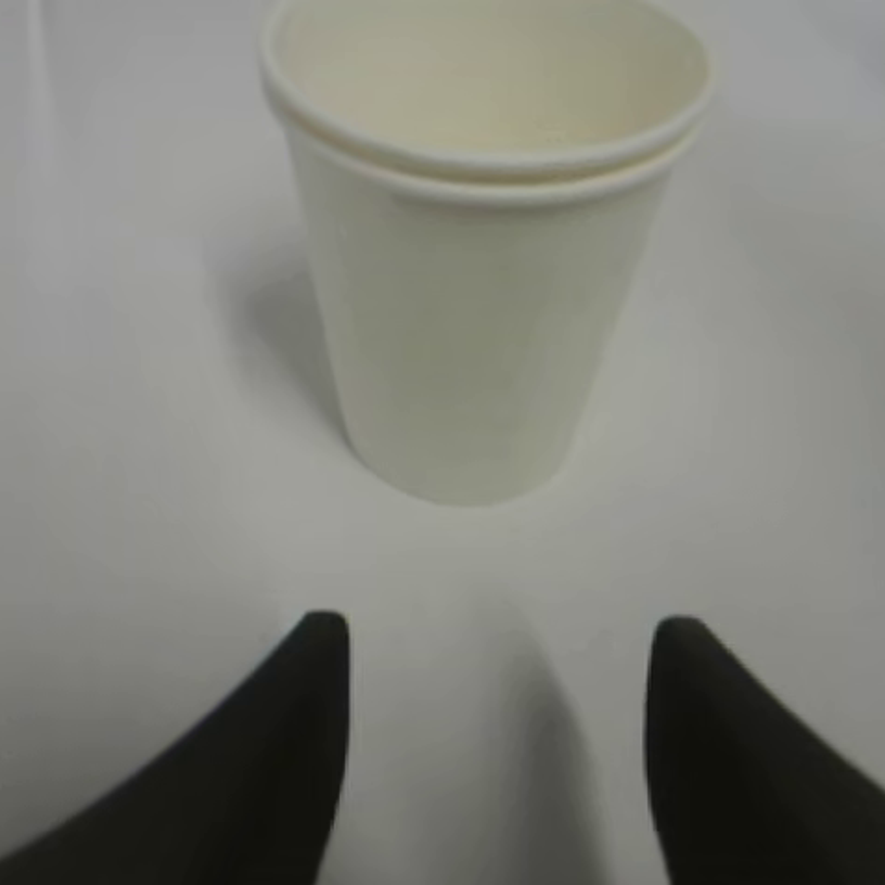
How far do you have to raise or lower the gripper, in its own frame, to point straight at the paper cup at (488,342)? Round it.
Shift 3 cm up.
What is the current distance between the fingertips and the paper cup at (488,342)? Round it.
5 cm in a straight line.
